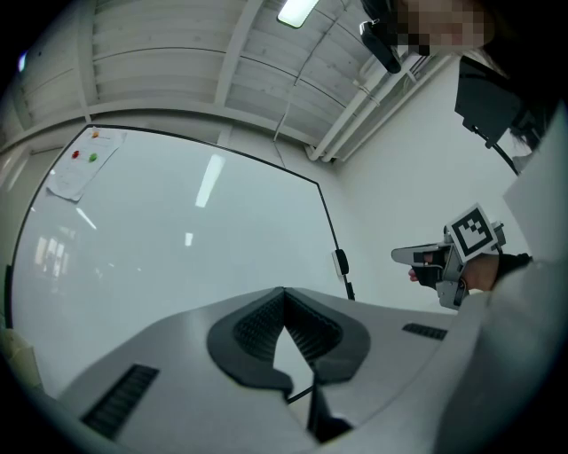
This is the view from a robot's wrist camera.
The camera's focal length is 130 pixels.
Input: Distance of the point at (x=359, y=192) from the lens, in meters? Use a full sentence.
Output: The z-distance from the camera to the point at (x=359, y=192) is 1.467 m.
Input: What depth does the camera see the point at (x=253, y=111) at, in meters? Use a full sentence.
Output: The point at (x=253, y=111) lies at roughly 1.211 m from the camera.
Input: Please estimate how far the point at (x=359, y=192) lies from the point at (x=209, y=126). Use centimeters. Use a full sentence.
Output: The straight-line distance between the point at (x=359, y=192) and the point at (x=209, y=126) is 182.2 cm.
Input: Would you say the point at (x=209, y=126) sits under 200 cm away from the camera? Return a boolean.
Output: True
